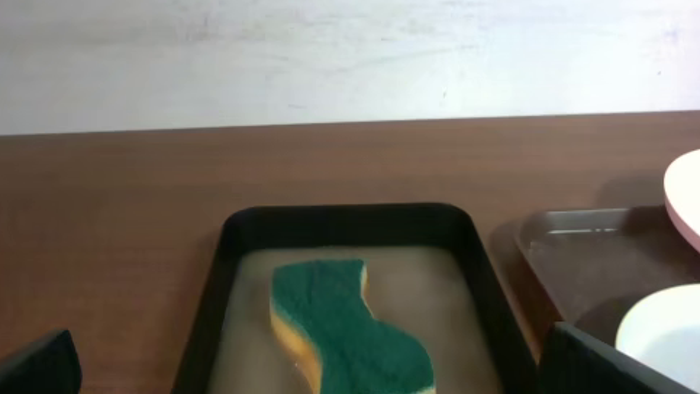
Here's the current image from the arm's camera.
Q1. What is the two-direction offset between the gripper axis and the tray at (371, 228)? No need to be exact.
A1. 5 cm right; 12 cm down

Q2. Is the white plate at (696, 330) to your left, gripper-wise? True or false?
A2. false

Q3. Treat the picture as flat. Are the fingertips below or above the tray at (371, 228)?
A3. below

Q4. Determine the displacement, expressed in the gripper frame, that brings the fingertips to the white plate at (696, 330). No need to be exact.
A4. 25 cm right; 14 cm down; 16 cm forward

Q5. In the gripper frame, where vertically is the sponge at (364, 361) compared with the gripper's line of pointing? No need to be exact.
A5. 13 cm down

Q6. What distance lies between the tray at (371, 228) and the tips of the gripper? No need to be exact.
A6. 29 cm

